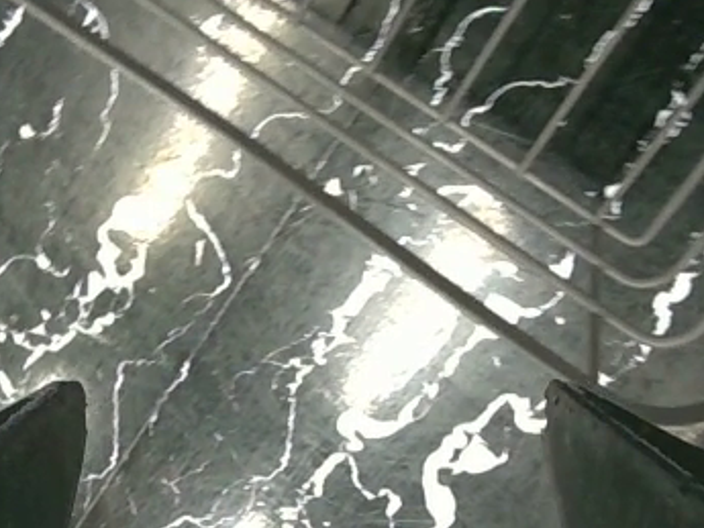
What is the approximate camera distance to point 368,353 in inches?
12.79

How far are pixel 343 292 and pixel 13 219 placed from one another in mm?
154

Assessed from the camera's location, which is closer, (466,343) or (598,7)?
(598,7)

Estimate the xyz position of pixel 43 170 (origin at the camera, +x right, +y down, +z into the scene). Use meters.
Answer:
(-0.132, -0.040, 0.339)

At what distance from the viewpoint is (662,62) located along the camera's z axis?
0.880ft

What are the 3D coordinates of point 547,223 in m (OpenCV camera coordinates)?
(0.070, -0.015, 0.292)

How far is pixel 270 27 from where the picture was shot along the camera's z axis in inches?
11.72

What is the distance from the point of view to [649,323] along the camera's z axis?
294 mm

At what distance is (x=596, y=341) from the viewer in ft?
0.984

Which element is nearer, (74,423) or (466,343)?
(74,423)

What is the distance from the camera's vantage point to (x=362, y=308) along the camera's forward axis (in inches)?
12.60

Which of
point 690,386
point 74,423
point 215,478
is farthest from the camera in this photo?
point 215,478

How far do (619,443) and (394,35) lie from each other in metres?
0.206

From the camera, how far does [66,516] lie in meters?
0.136

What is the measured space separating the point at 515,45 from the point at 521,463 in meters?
0.162

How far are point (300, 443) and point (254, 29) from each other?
17.2cm

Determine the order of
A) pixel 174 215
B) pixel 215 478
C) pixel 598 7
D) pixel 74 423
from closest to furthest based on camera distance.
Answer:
pixel 74 423, pixel 598 7, pixel 174 215, pixel 215 478

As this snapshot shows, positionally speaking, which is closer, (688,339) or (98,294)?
(688,339)

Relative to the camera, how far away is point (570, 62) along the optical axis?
10.84 inches

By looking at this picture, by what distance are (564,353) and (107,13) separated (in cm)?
22.0

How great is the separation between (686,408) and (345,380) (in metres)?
0.131

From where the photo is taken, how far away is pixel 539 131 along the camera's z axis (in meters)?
0.284

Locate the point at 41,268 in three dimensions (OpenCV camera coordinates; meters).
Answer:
(-0.139, 0.002, 0.353)
